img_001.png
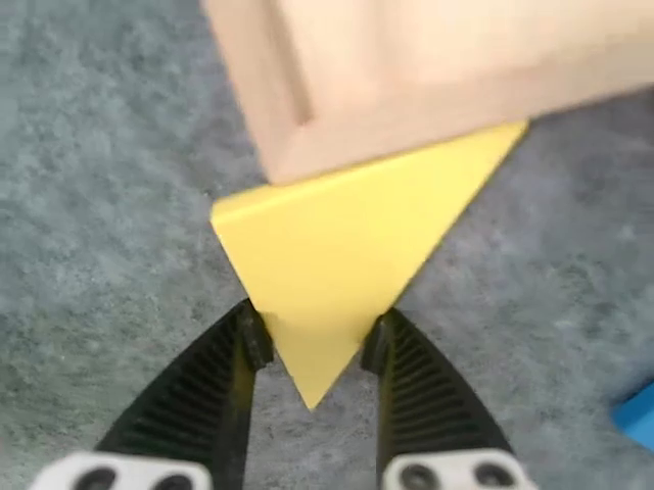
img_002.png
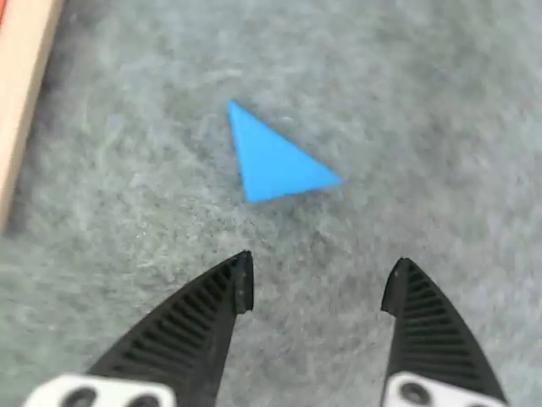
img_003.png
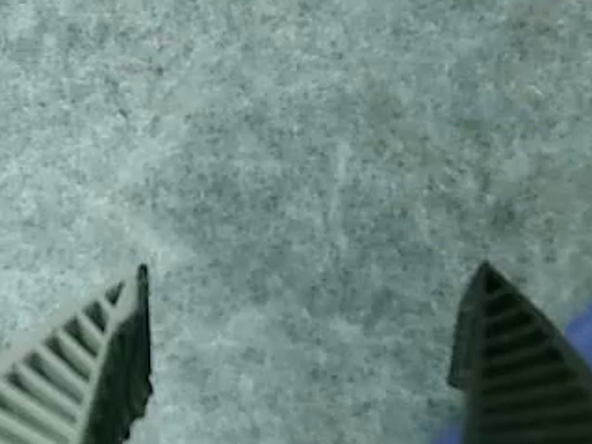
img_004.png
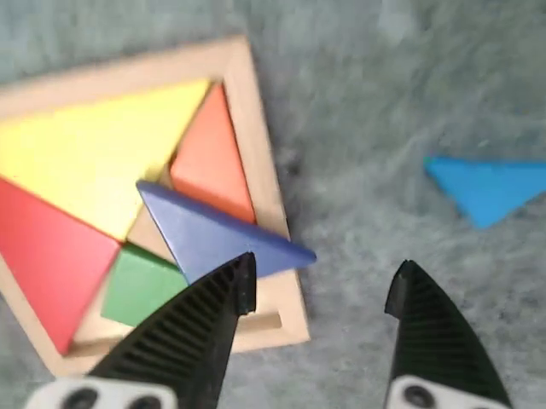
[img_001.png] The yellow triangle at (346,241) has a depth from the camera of 0.108 m.
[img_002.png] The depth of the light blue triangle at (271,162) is 0.129 m.
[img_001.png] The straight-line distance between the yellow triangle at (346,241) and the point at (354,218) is 0.006 m.
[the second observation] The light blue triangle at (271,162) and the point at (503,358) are 0.162 m apart.
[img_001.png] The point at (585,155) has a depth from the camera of 0.105 m.
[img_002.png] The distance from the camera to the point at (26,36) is 0.102 m.
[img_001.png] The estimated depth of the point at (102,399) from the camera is 0.144 m.
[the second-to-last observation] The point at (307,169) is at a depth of 0.157 m.
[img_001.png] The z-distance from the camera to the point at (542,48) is 0.092 m.
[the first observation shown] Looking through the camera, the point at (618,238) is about 0.114 m away.
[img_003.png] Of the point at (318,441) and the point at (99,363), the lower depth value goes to the point at (99,363).
